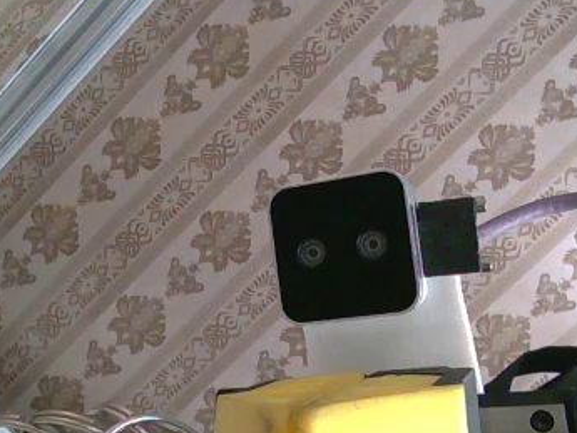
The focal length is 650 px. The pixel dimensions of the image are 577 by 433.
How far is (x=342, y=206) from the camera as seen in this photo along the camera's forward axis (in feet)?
0.629

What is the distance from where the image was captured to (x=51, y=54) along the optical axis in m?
0.697

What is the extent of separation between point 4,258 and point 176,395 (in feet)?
0.825

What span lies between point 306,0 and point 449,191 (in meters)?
0.246

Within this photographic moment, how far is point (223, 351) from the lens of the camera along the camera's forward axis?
706mm

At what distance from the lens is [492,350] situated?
67.9 cm

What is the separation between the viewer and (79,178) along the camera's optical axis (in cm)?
72.1

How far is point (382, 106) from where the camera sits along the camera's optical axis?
690 millimetres

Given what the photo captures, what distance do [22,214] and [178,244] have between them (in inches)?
7.21

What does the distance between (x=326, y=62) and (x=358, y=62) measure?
0.107 feet

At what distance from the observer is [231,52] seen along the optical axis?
704 mm

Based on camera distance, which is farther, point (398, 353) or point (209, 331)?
point (209, 331)

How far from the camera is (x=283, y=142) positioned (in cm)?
70.0

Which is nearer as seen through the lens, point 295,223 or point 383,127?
point 295,223

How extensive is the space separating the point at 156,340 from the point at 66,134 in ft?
0.815

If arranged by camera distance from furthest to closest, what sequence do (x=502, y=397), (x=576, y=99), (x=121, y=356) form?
(x=121, y=356), (x=576, y=99), (x=502, y=397)

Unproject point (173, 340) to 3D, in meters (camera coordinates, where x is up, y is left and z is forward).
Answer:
(-0.138, 0.128, 0.712)

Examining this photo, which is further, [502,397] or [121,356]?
[121,356]

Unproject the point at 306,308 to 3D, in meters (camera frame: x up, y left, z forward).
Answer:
(-0.027, -0.005, 0.191)

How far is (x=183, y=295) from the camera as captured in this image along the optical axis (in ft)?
2.331

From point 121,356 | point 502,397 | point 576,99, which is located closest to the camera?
point 502,397

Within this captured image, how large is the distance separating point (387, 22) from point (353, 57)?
1.89 inches

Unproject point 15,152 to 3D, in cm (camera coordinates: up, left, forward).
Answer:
(7.0, 30.5, 72.7)
